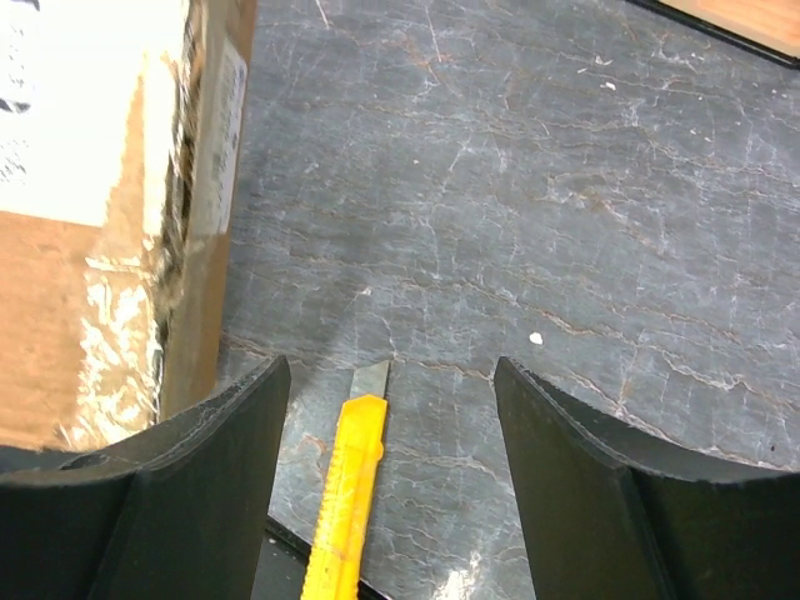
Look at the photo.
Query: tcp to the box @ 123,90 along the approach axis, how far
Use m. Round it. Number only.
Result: 0.07
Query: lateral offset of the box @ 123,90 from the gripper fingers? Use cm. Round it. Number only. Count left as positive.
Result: +8
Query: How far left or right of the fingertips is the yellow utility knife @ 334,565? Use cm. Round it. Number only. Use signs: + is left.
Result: +3
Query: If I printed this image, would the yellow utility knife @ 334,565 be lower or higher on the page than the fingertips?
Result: lower
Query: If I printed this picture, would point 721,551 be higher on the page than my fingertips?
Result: no
